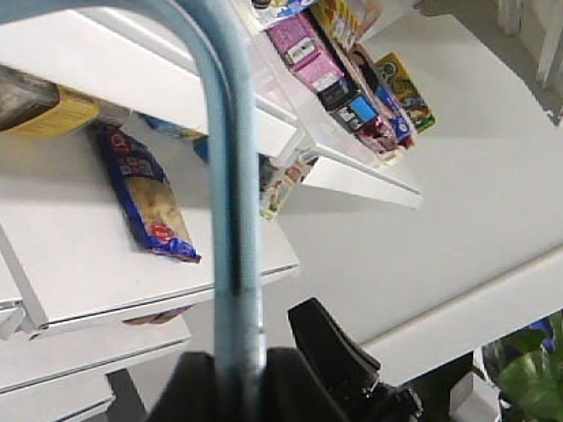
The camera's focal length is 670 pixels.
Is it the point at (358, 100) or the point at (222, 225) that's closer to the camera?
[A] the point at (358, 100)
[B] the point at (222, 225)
B

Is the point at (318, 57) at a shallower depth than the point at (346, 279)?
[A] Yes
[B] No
A

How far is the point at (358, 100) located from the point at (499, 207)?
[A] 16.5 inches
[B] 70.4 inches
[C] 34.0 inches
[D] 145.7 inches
C

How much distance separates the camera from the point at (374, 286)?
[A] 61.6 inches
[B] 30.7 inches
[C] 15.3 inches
A

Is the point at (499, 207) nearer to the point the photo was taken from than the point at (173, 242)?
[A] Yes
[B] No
B

